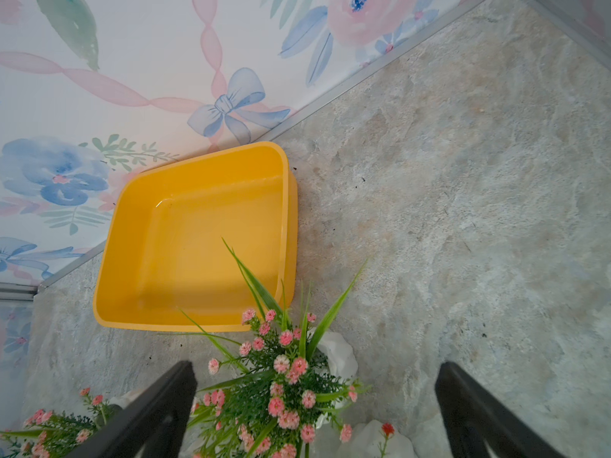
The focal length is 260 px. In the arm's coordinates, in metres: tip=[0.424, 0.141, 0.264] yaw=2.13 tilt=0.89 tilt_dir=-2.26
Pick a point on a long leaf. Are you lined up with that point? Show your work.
Long leaf: at (316, 337)
Spot straight below the gripper: (395, 346)
Offset right in the image ~ -0.055 m
Offset up in the image ~ 0.010 m
Image right, in the arm's axes = (cos(yaw), sin(yaw)) = (cos(2.13), sin(2.13)) = (-0.531, 0.848)
Image up, in the arm's axes = (-sin(yaw), cos(yaw)) = (-0.848, -0.531)
Move = offset right * image right + offset up * image up = -0.055 * (-0.531, 0.848) + 0.010 * (-0.848, -0.531) = (0.021, -0.052) m
Goal = tip + move = (0.424, 0.141) + (0.021, -0.052) = (0.445, 0.089) m
Distance to move = sqrt(0.021**2 + (-0.052)**2) = 0.056 m
Lined up (within 0.02 m)? 0.056 >= 0.02, so no
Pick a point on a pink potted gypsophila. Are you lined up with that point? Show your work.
Pink potted gypsophila: at (257, 415)
Spot straight below the gripper: (395, 346)
Offset right in the image ~ -0.093 m
Offset up in the image ~ -0.043 m
Image right, in the arm's axes = (cos(yaw), sin(yaw)) = (cos(2.13), sin(2.13)) = (-0.531, 0.848)
Image up, in the arm's axes = (-sin(yaw), cos(yaw)) = (-0.848, -0.531)
Move = offset right * image right + offset up * image up = -0.093 * (-0.531, 0.848) + (-0.043) * (-0.848, -0.531) = (0.086, -0.056) m
Goal = tip + move = (0.424, 0.141) + (0.086, -0.056) = (0.510, 0.085) m
Distance to move = sqrt(0.086**2 + (-0.056)**2) = 0.103 m
Lined up (within 0.02 m)? 0.103 >= 0.02, so no
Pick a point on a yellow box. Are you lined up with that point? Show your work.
Yellow box: at (226, 194)
Spot straight below the gripper: (395, 346)
Offset right in the image ~ -0.285 m
Offset up in the image ~ 0.240 m
Image right, in the arm's axes = (cos(yaw), sin(yaw)) = (cos(2.13), sin(2.13)) = (-0.531, 0.848)
Image up, in the arm's axes = (-sin(yaw), cos(yaw)) = (-0.848, -0.531)
Move = offset right * image right + offset up * image up = -0.285 * (-0.531, 0.848) + 0.240 * (-0.848, -0.531) = (-0.052, -0.369) m
Goal = tip + move = (0.424, 0.141) + (-0.052, -0.369) = (0.372, -0.228) m
Distance to move = sqrt((-0.052)**2 + (-0.369)**2) = 0.373 m
Lined up (within 0.02 m)? 0.373 >= 0.02, so no
